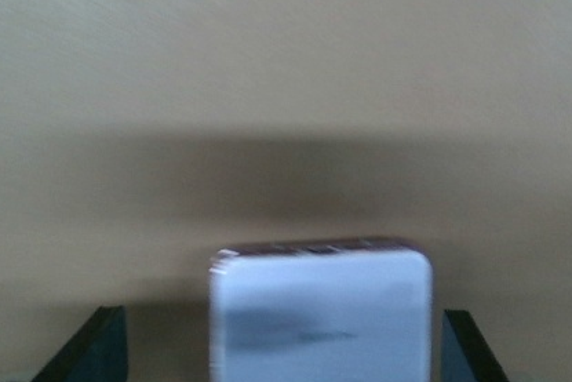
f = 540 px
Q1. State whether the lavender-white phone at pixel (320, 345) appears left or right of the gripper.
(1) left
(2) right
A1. (2) right

